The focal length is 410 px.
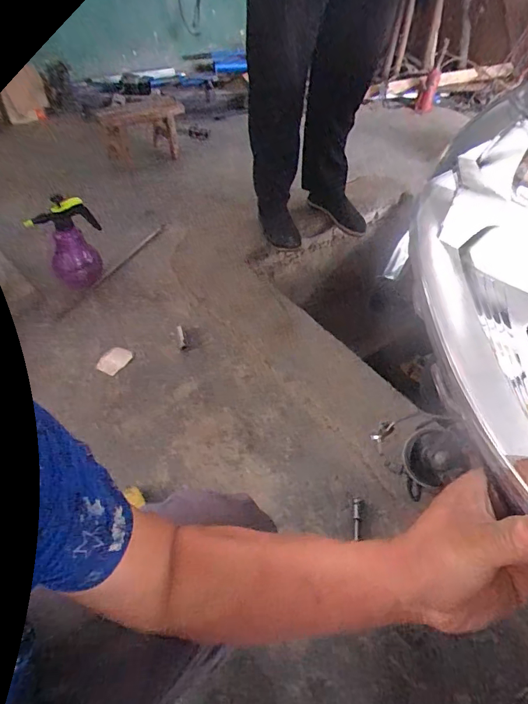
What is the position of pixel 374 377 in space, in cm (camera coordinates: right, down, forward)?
(27.4, 6.3, 102.2)

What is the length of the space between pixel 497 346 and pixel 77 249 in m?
1.062

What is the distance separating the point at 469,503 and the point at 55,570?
280 millimetres

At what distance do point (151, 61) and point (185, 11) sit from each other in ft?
1.438

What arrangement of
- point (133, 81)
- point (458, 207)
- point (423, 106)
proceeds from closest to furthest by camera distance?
point (458, 207) < point (133, 81) < point (423, 106)

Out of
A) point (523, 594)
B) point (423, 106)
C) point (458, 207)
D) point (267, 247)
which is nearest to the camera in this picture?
point (523, 594)

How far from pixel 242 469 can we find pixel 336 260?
1.069 meters

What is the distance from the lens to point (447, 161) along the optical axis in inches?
19.68

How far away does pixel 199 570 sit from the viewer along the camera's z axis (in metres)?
0.338

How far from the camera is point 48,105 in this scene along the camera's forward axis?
1.772 meters

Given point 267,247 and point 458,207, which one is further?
point 267,247

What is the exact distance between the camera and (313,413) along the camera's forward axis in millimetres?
982

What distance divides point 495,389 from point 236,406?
567 millimetres

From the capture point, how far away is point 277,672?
2.155 feet

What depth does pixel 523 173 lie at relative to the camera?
1.168 ft

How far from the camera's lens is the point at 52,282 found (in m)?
1.179

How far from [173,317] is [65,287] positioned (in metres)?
0.324

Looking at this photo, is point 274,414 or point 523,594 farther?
point 274,414

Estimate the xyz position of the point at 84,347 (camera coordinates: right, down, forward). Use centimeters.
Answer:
(-46.7, -1.3, 107.3)

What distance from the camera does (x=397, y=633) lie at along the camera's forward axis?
2.244ft

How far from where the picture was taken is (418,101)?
235.8 cm

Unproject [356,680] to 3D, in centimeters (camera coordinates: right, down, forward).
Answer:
(14.5, 51.6, 64.6)

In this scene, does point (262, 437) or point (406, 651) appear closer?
point (406, 651)
